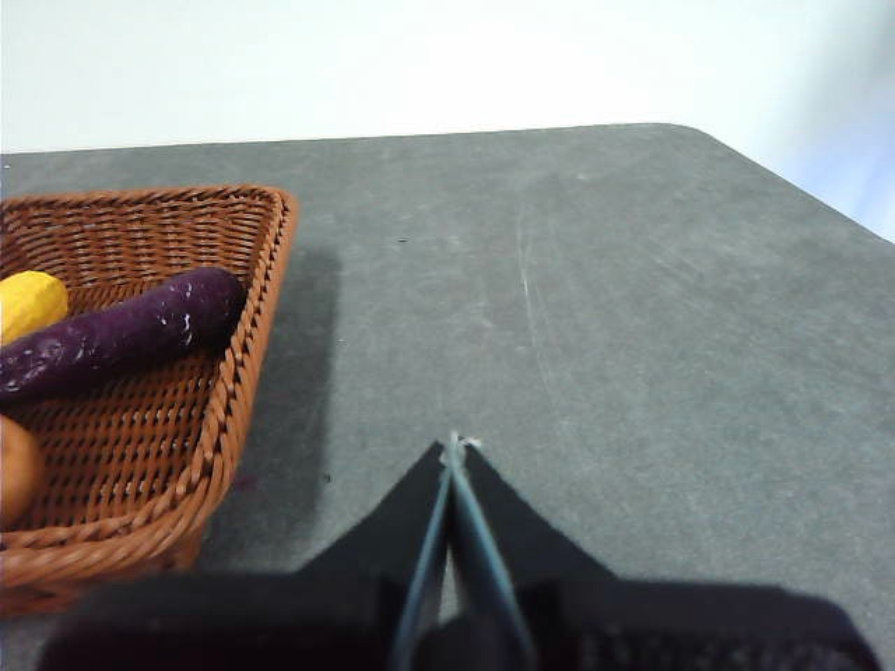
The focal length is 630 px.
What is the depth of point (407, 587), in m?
0.076
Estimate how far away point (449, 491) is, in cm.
10.8
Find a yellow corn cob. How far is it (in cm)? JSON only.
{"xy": [32, 297], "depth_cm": 32.2}
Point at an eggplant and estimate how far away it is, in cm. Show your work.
Pixel: (188, 313)
Endpoints: (109, 308), (129, 370)
Size in pixels = sqrt((129 - 109)**2 + (370 - 308)**2) = 65 px
Actual size ~ 3.0 cm
Distance from the camera = focal length * actual size / size in pixels = 630 * 3.0 / 65 = 29.1 cm
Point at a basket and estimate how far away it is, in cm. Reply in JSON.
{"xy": [144, 448], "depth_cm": 28.3}
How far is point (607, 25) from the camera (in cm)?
69.2
